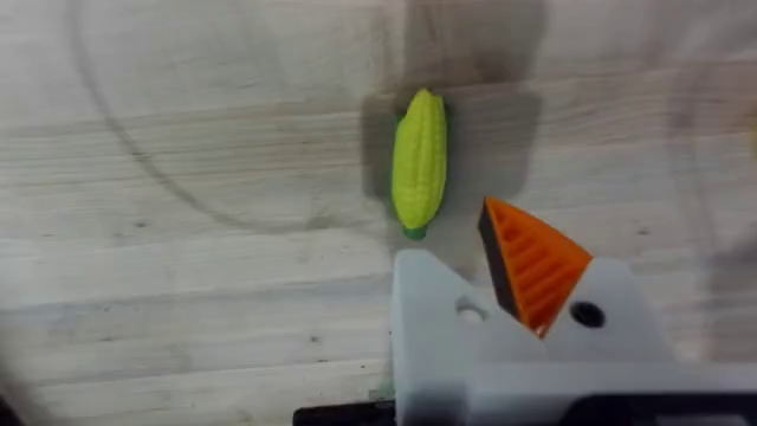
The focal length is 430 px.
Operator: In the real world, how wide is the small yellow-green corn-shaped toy vegetable?
Robot: In reality, the small yellow-green corn-shaped toy vegetable is 33 mm wide.
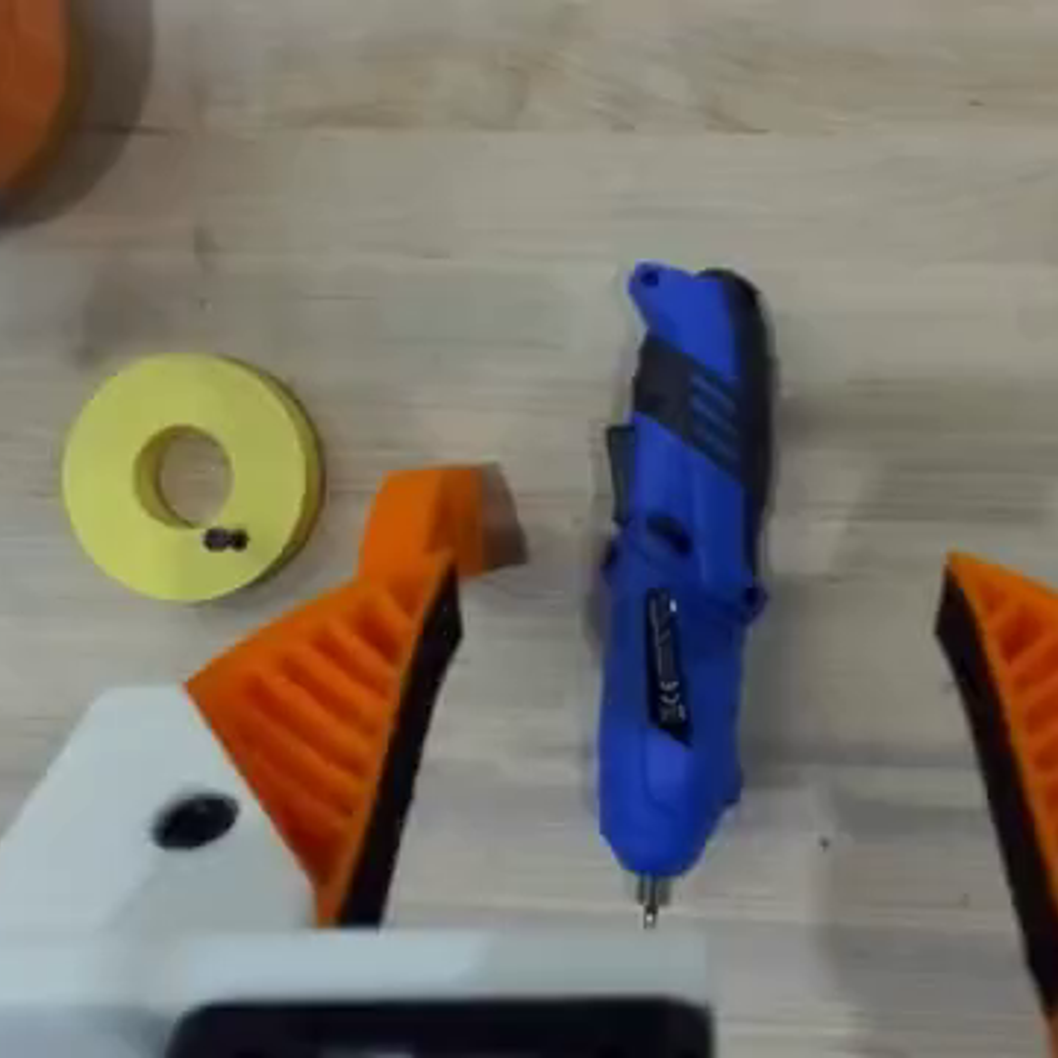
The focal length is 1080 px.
Operator: In the real world, how wide is the screwdriver?
Robot: In reality, the screwdriver is 54 mm wide.
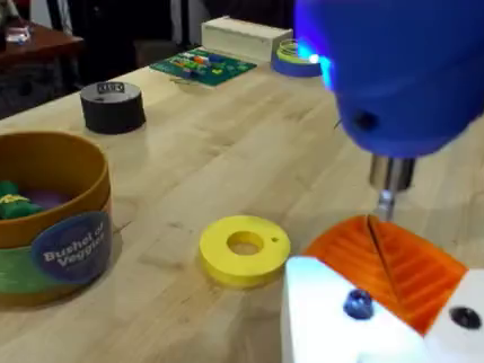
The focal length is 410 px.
Operator: In the real world, how wide is the black tape roll?
Robot: In reality, the black tape roll is 81 mm wide.
